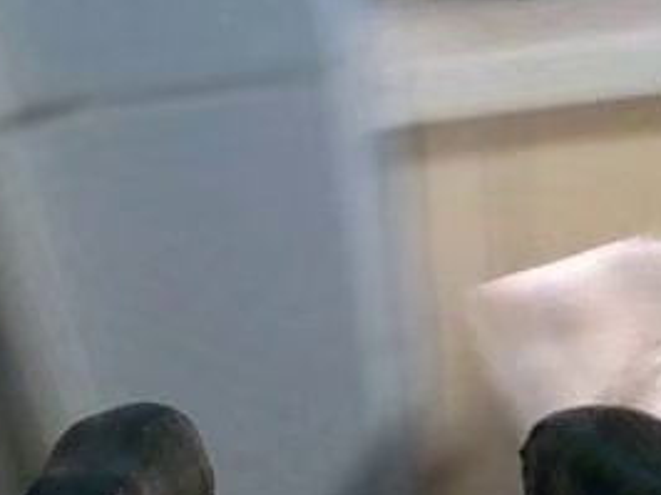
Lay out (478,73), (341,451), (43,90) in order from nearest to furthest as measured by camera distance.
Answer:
(43,90)
(341,451)
(478,73)

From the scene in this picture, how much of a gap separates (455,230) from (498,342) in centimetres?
27.5

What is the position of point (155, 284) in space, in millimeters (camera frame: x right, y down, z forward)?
(-67, 15, 384)

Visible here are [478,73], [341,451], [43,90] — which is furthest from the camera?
[478,73]

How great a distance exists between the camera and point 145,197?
0.37 metres

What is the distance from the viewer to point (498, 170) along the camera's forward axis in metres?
0.63

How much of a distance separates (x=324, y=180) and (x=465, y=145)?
0.895 feet

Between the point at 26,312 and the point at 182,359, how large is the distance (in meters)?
0.06

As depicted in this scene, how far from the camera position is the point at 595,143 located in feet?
2.04

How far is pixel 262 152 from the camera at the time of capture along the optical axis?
362 millimetres

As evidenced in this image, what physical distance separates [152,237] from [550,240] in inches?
13.57

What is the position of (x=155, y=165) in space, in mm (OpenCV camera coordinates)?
(-63, -29, 363)

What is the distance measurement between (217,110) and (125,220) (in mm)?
55

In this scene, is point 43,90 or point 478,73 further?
point 478,73

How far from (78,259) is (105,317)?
0.03 metres

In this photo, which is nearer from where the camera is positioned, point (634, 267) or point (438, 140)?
point (634, 267)

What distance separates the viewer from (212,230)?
375mm

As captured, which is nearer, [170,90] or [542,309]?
[170,90]

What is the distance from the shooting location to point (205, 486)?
101 mm

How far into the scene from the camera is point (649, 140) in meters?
0.62

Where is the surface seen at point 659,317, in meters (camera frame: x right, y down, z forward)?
(0.162, 0.035, 0.505)

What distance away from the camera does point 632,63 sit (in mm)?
598

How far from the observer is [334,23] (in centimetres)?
34.2
